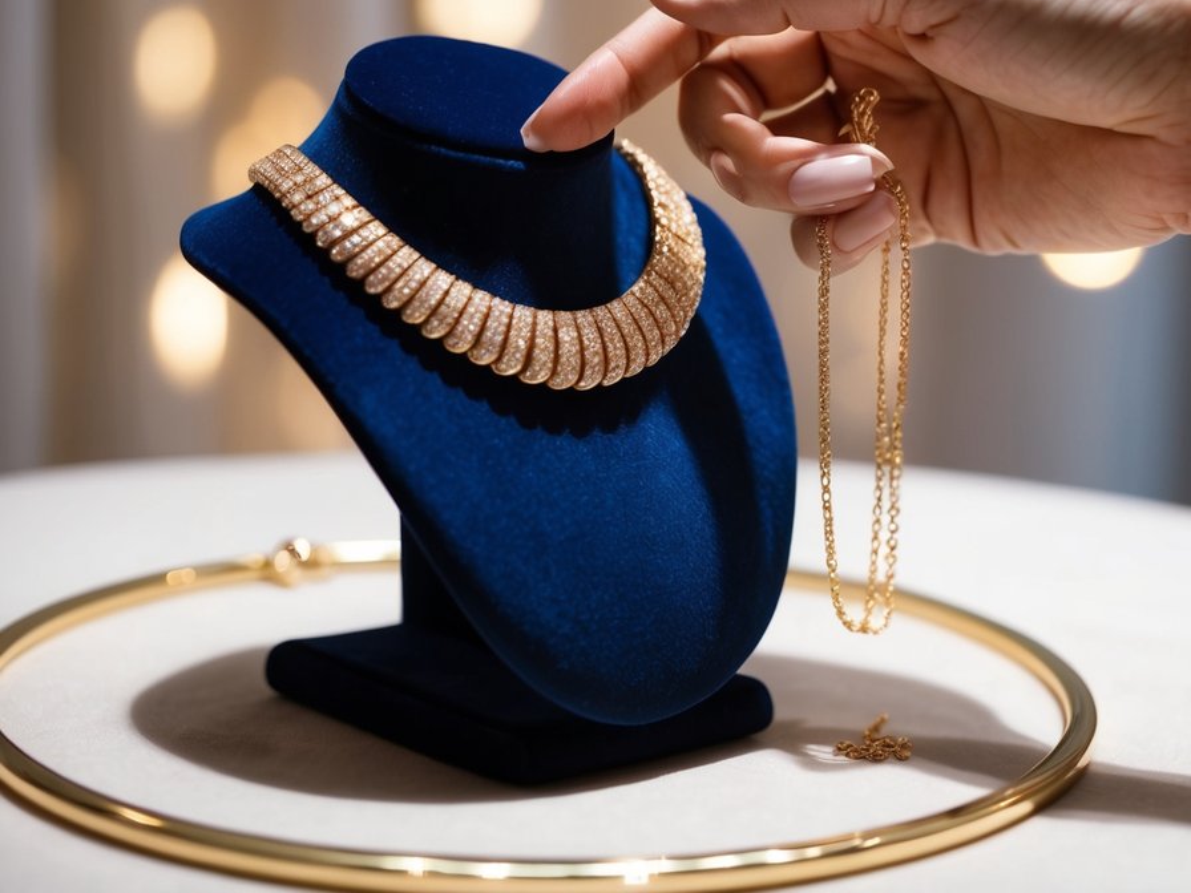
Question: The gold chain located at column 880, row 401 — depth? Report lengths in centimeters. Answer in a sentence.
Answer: From the viewpoint of this photo, the gold chain located at column 880, row 401 is 66.0 cm away.

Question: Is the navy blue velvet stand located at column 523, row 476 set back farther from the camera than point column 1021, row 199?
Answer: no

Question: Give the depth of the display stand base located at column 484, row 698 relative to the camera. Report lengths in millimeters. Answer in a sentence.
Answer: From the viewpoint of this photo, the display stand base located at column 484, row 698 is 579 mm away.

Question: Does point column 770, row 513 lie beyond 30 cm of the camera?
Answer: yes

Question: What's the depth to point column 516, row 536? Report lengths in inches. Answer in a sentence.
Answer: The estimated depth of point column 516, row 536 from the camera is 21.8 in.

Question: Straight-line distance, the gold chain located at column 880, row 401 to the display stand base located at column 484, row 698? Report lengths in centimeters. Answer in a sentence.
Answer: Measured point to point, the gold chain located at column 880, row 401 and the display stand base located at column 484, row 698 are 14.4 cm apart.

